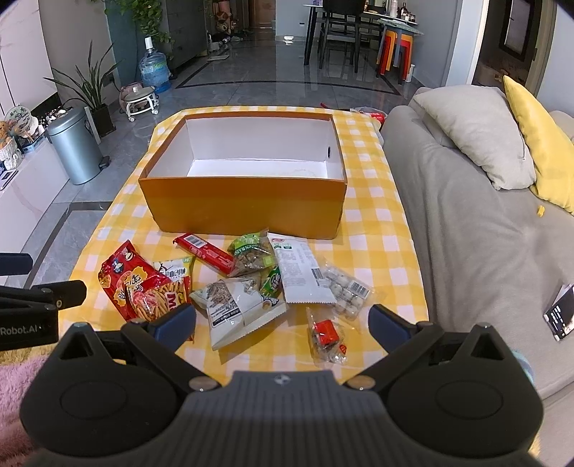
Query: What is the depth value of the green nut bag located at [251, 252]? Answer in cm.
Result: 35.9 cm
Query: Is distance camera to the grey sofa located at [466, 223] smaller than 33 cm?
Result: no
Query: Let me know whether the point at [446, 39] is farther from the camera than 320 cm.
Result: no
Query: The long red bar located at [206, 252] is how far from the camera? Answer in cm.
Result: 38.2 cm
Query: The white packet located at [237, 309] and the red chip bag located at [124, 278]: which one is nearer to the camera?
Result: the white packet
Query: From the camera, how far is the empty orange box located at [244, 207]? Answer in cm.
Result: 37.7 cm
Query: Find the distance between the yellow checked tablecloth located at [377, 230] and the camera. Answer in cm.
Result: 43.4 cm
